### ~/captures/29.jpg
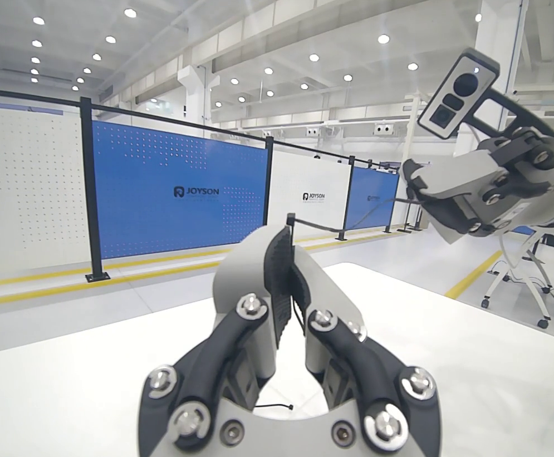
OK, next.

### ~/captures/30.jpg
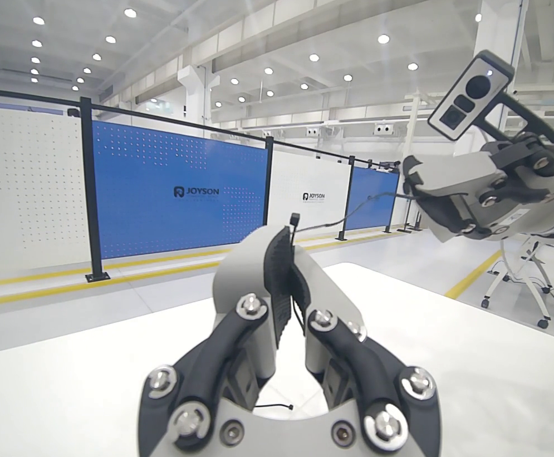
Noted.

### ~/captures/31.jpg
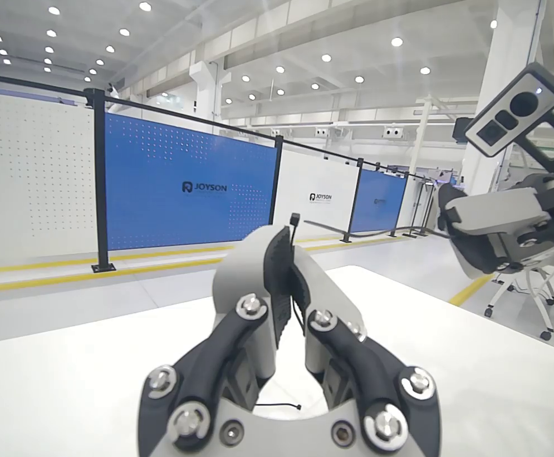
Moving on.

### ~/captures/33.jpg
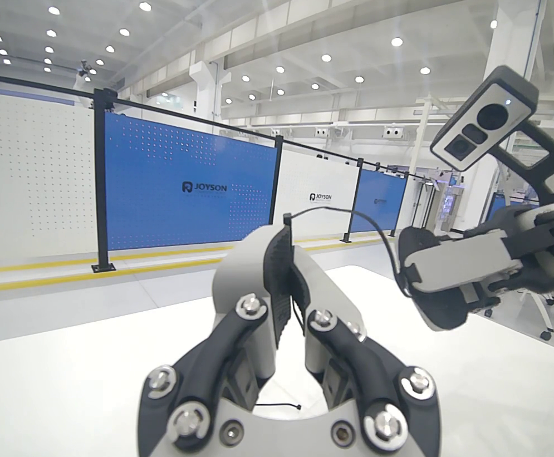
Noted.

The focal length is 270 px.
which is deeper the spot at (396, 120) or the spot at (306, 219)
The spot at (396, 120).

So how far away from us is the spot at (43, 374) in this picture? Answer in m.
Roughly 0.3 meters.

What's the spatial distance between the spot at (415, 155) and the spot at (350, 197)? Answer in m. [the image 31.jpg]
Roughly 2.9 meters.

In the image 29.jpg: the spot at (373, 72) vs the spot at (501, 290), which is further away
The spot at (373, 72).

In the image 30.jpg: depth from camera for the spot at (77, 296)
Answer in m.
Roughly 1.6 meters.

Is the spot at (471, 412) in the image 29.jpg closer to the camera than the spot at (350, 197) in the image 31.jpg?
Yep.

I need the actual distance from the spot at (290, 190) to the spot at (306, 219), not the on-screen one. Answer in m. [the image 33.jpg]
Roughly 0.5 meters.

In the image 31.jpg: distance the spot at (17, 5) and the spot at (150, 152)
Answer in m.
Roughly 5.7 meters.

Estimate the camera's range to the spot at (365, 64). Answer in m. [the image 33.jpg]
Roughly 5.9 meters.

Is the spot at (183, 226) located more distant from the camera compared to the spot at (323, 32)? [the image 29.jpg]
Nope.

